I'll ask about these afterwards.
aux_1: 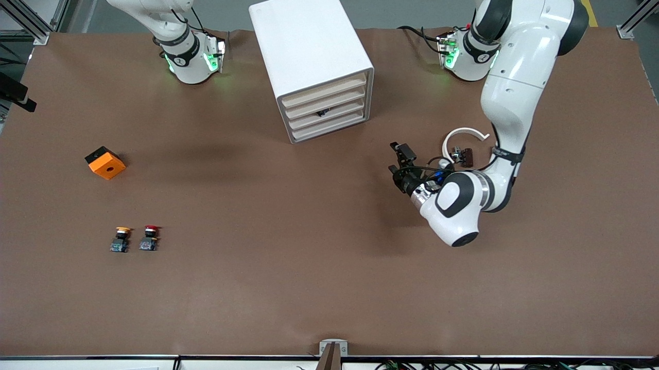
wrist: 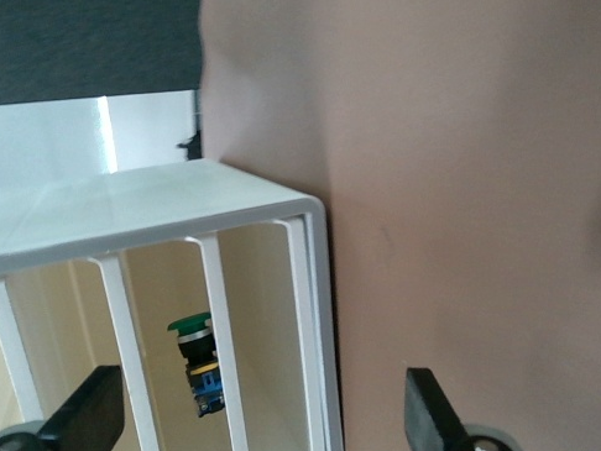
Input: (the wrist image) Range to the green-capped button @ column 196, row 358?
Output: 15.7 inches from the camera.
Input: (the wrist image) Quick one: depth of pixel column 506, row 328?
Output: Pixel column 506, row 328 sits about 8.4 inches away.
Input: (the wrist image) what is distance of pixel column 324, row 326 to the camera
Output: Approximately 15.2 inches.
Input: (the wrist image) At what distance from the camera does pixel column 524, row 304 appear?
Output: Roughly 7.9 inches.
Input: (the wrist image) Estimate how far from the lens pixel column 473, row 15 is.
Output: I'd say 7.8 inches.
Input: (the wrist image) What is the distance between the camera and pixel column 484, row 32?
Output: The camera is 7.7 inches from pixel column 484, row 32.
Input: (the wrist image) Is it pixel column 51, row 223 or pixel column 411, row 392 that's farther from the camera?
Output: Looks like pixel column 51, row 223.
